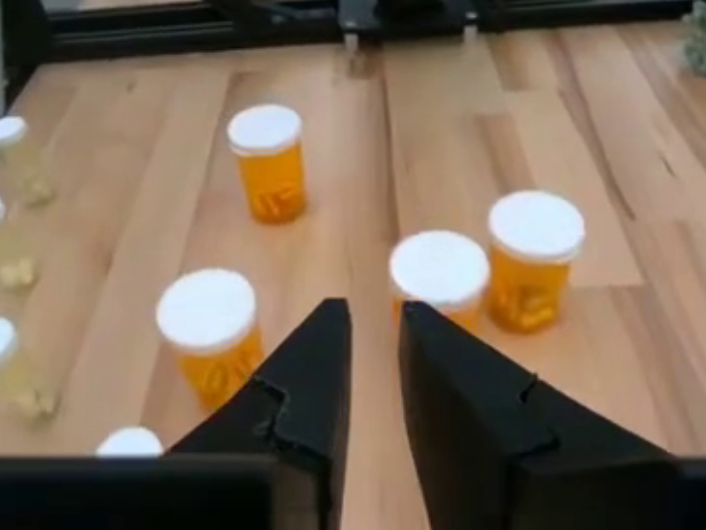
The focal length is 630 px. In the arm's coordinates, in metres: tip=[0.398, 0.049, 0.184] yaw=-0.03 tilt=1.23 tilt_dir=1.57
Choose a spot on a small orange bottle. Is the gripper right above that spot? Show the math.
Small orange bottle: at (534, 218)
Spot straight below the gripper: below the picture
Offset right in the picture: about 0.079 m
Offset up in the picture: about 0.160 m
Picture right, in the arm's axes = (cos(yaw), sin(yaw)) = (cos(-0.03), sin(-0.03)) = (1.000, -0.030)
Picture up, in the arm's axes = (-sin(yaw), cos(yaw)) = (0.030, 1.000)
Move = offset right * picture right + offset up * picture up = 0.079 * (1.000, -0.030) + 0.160 * (0.030, 1.000) = (0.084, 0.158) m
Target = tip + move = (0.398, 0.049) + (0.084, 0.158) = (0.482, 0.207) m
Length of the move = sqrt(0.084^2 + 0.158^2) = 0.179 m
Lined up (within 0.02 m)? 0.179 >= 0.02, so no
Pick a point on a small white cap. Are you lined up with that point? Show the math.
Small white cap: at (206, 305)
Spot straight below the gripper: below the picture
Offset right in the picture: about -0.076 m
Offset up in the picture: about 0.117 m
Picture right, in the arm's axes = (cos(yaw), sin(yaw)) = (cos(-0.03), sin(-0.03)) = (1.000, -0.030)
Picture up, in the arm's axes = (-sin(yaw), cos(yaw)) = (0.030, 1.000)
Move = offset right * picture right + offset up * picture up = -0.076 * (1.000, -0.030) + 0.117 * (0.030, 1.000) = (-0.072, 0.119) m
Target = tip + move = (0.398, 0.049) + (-0.072, 0.119) = (0.326, 0.168) m
Length of the move = sqrt((-0.072)^2 + 0.119^2) = 0.139 m
Lined up (within 0.02 m)? 0.139 >= 0.02, so no
